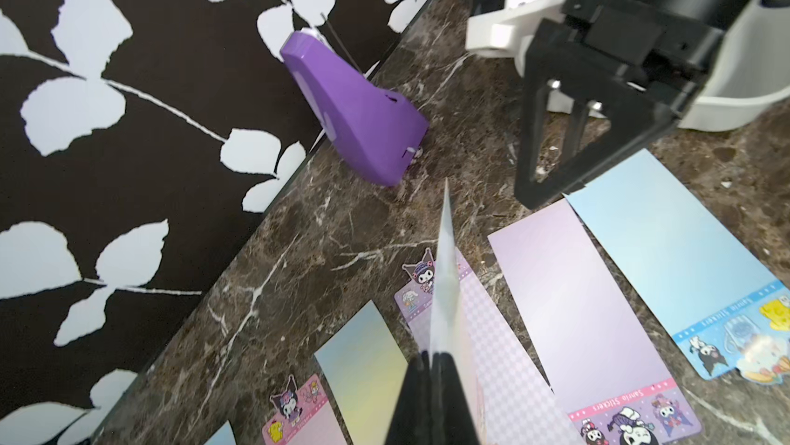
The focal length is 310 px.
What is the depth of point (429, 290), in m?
0.367
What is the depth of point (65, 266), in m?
0.393
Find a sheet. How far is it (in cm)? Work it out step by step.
Pixel: (728, 311)
Edges: (652, 311), (730, 233)
Apparent size = sqrt((730 - 652)**2 + (311 - 233)**2) = 110 px
Real size ~ 9.6 cm
Depth = focal length * real size / apparent size = 310 * 9.6 / 110 = 27.1 cm
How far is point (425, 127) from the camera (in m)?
0.448
